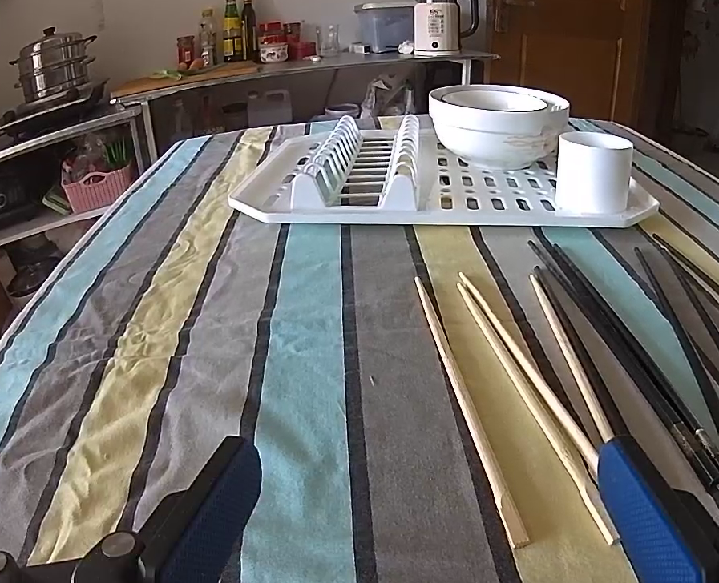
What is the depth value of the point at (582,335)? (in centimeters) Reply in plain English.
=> The range from the camera to the point at (582,335) is 26.9 centimeters.
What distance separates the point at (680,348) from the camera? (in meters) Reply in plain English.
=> Relative to the camera, the point at (680,348) sits at a depth of 0.250 meters.
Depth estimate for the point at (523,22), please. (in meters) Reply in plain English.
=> The distance between the lens and the point at (523,22) is 1.505 meters.
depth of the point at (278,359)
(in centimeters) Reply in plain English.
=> Measured from the camera, the point at (278,359) is 27.2 centimeters away.
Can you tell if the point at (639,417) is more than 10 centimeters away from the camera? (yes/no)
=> Yes.
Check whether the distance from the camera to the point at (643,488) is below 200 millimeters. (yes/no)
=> Yes.
